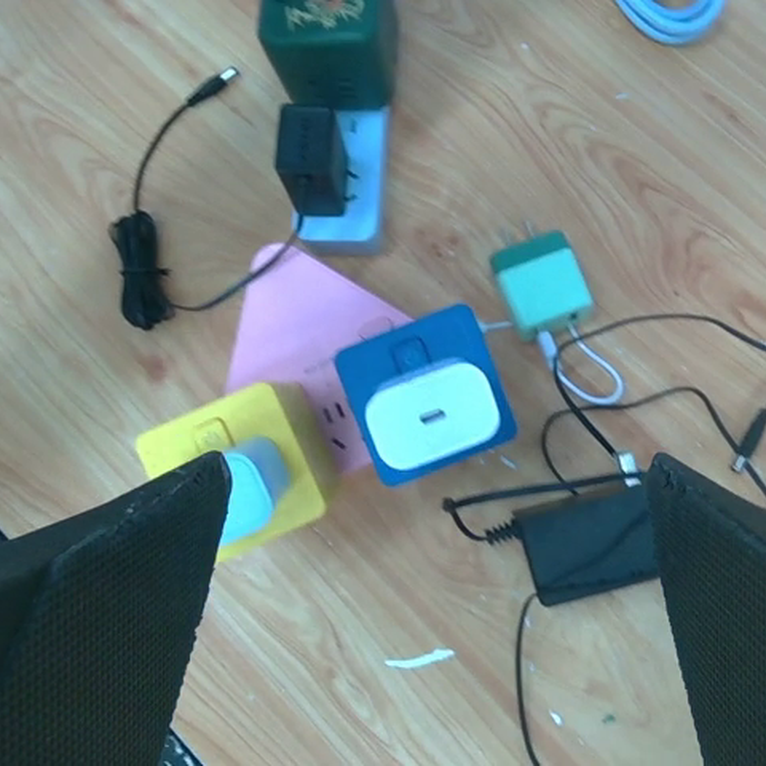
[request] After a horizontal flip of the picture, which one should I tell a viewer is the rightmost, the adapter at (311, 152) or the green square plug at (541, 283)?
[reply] the adapter
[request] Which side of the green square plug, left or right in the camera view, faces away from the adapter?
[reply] right
